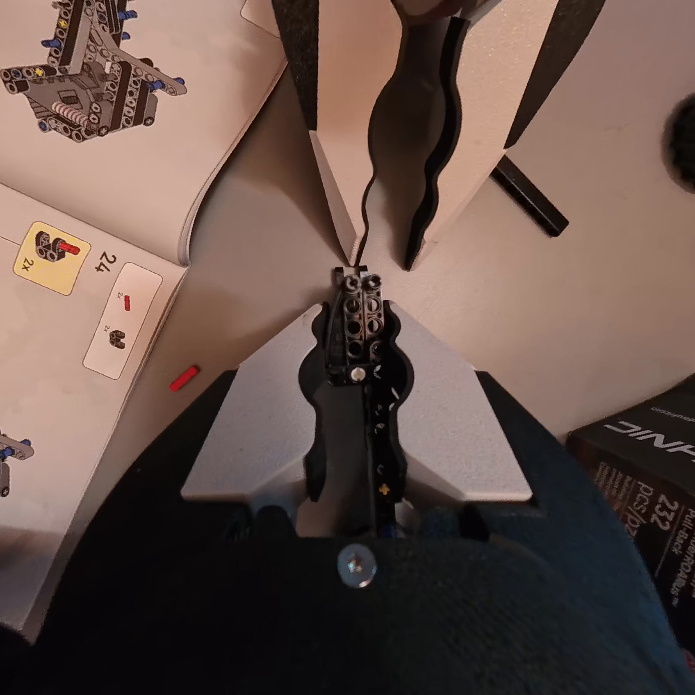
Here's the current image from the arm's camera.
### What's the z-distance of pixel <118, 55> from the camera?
5.4 inches.

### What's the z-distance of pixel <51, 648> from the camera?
1.9 inches.

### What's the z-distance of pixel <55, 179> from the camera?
5.4 inches.

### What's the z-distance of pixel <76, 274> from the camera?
6.1 inches.

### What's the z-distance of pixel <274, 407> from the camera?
3.3 inches.

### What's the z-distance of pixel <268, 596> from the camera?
1.9 inches.

